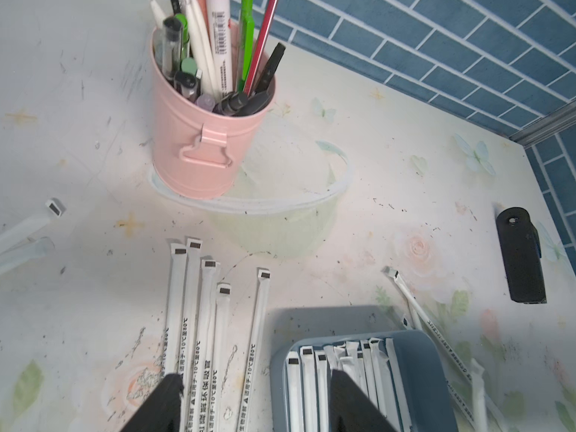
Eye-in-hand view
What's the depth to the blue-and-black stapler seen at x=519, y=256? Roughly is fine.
0.48 m
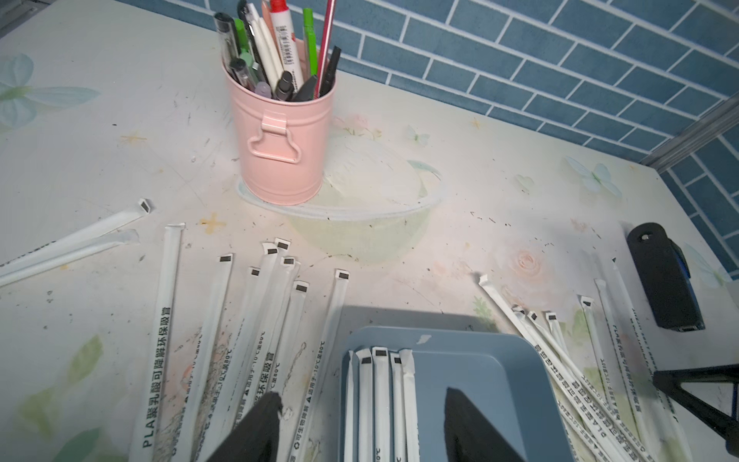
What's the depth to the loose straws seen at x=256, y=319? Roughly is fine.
0.23 m
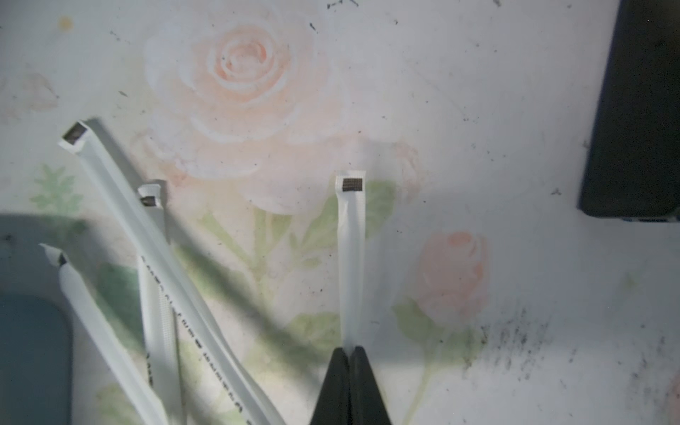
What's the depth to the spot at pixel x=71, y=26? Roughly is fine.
0.12 m
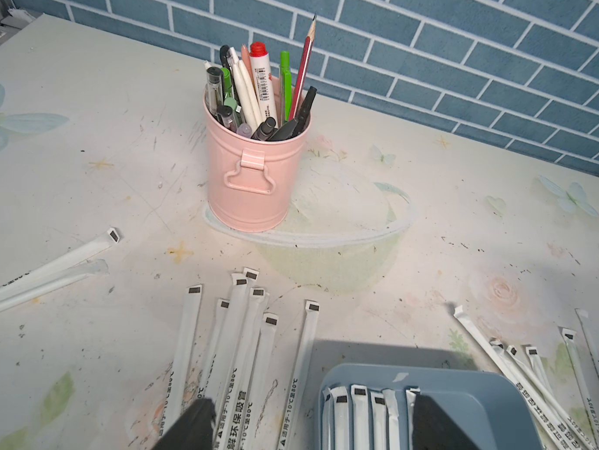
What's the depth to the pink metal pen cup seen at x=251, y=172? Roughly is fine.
0.26 m
